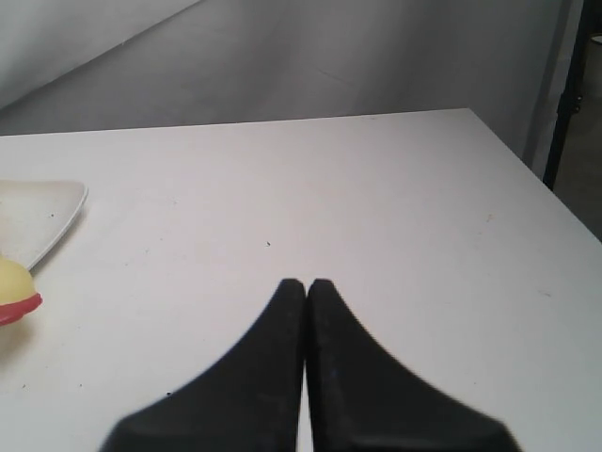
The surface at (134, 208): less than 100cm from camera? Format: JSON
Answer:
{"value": true}
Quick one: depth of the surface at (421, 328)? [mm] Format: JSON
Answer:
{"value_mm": 340}
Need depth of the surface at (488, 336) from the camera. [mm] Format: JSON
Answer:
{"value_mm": 333}
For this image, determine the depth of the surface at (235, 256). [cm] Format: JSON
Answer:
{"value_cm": 41.4}
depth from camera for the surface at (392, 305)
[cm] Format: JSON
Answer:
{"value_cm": 35.9}
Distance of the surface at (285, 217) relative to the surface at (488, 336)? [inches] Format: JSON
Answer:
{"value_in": 8.4}
